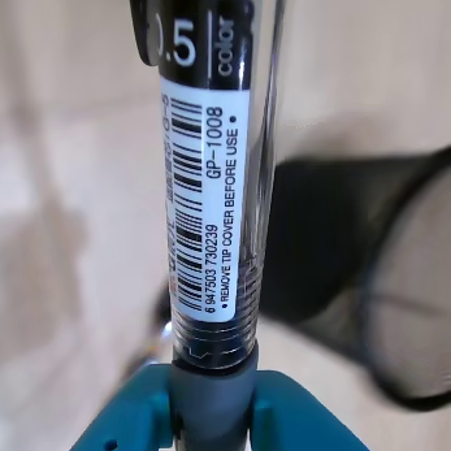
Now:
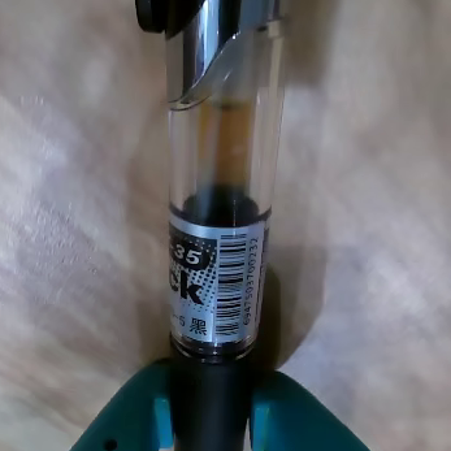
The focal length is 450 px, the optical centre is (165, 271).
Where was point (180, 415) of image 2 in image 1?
moved
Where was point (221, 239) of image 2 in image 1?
moved
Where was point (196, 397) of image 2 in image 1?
moved
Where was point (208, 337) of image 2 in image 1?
moved
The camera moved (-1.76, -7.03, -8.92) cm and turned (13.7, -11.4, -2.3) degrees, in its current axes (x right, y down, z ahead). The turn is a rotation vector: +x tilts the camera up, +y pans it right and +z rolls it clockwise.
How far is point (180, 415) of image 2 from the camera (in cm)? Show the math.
In image 1: it moved, so can't triangulate
Estimated depth: about 12.3 cm
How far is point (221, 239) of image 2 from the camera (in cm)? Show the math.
In image 1: it moved, so can't triangulate
Estimated depth: about 9.8 cm
